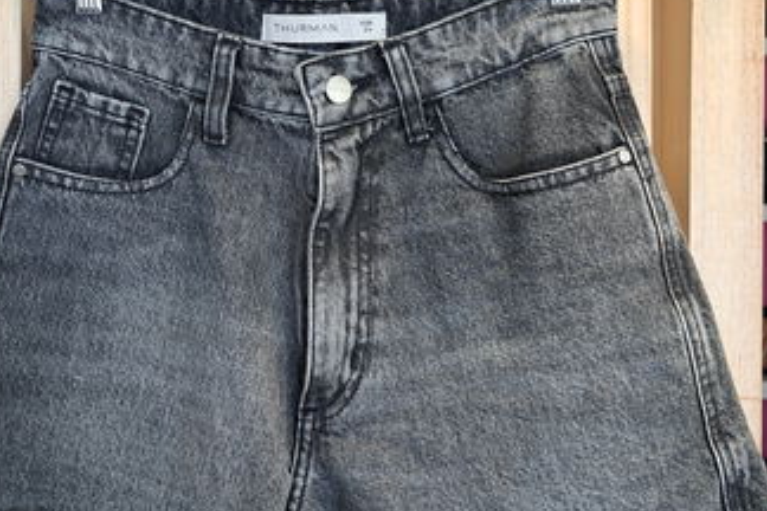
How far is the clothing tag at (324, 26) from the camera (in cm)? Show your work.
Edges: (261, 30), (387, 26)
True size ≈ 7.4 cm
Size in the image = √((387 - 261)² + (30 - 26)²) = 126 px
Focal length ≈ 870 px
Depth = focal length × true size / size in the image = 870 × 7.4 / 126 = 51.1 cm
